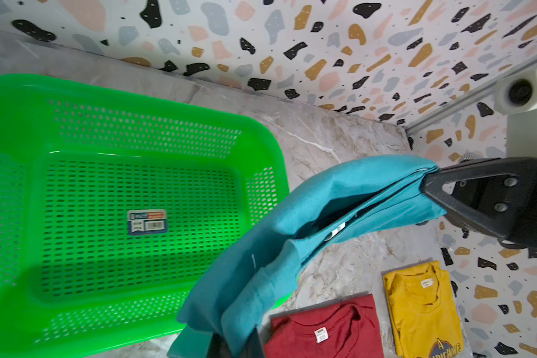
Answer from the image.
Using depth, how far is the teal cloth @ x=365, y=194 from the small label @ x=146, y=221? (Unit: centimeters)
28.9 cm
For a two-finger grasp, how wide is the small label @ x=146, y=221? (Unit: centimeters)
3.4 cm
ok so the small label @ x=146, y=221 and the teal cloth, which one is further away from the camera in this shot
the small label
